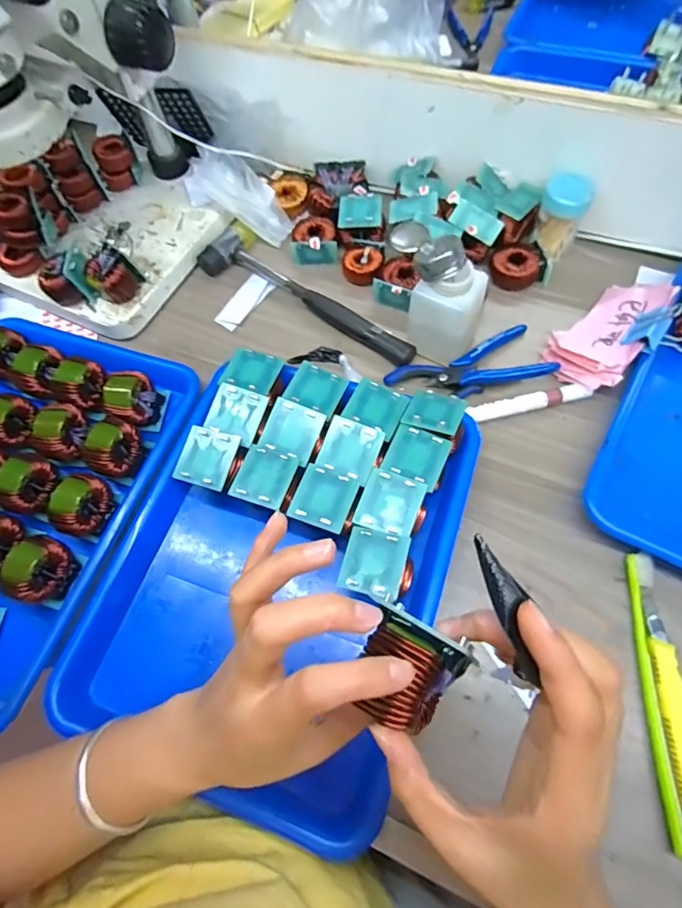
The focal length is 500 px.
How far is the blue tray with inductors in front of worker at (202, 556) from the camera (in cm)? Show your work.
Edge pixels: (466, 414), (348, 859)
Physical size across the view ~ 35.8 cm
Size in the image = sqrt((466 - 348)**2 + (859 - 414)**2) = 460 px
Distance from the camera = focal length * physical size / size in the image = 500 * 35.8 / 460 = 38.9 cm
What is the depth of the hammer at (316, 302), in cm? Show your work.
Edge pixels: (211, 243), (402, 365)
Physical size across the view ~ 23.8 cm
Size in the image = sqrt((402 - 211)**2 + (365 - 243)**2) = 227 px
Distance from the camera = focal length * physical size / size in the image = 500 * 23.8 / 227 = 52.4 cm
